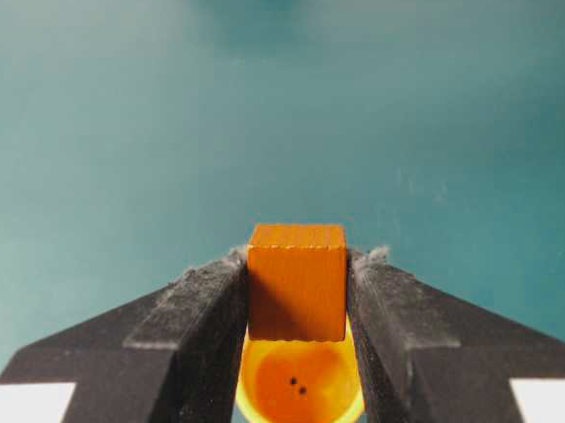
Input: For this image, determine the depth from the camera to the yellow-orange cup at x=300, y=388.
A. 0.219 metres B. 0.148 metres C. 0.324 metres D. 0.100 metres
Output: C. 0.324 metres
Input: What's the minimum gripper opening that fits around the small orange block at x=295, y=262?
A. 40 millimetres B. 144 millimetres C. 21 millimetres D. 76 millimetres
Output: C. 21 millimetres
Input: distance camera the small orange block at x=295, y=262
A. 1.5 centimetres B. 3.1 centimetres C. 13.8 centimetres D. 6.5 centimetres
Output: C. 13.8 centimetres
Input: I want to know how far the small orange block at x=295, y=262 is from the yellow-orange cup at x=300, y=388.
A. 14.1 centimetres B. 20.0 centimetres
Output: B. 20.0 centimetres
